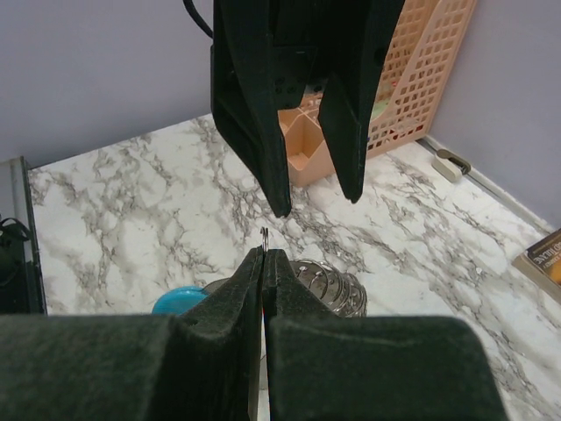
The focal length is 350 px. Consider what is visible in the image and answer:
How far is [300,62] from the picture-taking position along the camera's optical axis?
0.201m

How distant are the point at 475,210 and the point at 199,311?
2.014ft

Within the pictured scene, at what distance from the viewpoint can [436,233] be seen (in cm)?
55.0

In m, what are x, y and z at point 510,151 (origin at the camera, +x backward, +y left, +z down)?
(-0.585, -0.391, -0.104)

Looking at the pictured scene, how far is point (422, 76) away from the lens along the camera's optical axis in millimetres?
593

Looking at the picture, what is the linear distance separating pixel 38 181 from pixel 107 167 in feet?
0.408

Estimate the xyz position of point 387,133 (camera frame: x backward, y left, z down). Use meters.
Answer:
(-0.656, -0.200, -0.149)

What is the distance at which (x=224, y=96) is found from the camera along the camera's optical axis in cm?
19.7

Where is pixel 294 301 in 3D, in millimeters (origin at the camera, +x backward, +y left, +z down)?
(-87, -3, 23)

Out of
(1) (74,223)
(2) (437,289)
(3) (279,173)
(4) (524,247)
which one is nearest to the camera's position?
(3) (279,173)

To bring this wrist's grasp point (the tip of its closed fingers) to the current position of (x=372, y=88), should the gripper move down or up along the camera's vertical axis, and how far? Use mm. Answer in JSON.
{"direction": "up", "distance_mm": 85}

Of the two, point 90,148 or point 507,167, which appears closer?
point 507,167

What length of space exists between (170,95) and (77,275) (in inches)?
16.85

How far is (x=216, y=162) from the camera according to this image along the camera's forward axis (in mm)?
669

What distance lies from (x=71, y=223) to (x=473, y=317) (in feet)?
2.069

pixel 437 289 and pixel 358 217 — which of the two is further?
pixel 358 217

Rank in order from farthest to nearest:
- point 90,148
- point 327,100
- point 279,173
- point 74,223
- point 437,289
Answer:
point 90,148
point 74,223
point 437,289
point 327,100
point 279,173

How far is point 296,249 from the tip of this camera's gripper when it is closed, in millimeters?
386

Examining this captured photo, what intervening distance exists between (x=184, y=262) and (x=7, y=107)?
45.1 centimetres

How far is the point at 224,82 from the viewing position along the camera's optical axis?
190 mm

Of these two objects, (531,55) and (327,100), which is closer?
(327,100)

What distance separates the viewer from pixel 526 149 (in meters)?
0.561

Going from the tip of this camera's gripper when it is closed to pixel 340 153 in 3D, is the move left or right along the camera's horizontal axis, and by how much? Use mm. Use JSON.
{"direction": "right", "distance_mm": 42}

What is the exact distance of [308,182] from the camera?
2.041 ft

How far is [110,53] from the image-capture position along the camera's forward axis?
0.639 m

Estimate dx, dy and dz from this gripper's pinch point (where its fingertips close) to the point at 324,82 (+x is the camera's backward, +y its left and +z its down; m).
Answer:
(-0.077, -0.035, -0.103)

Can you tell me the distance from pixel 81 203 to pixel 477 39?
72.6 cm
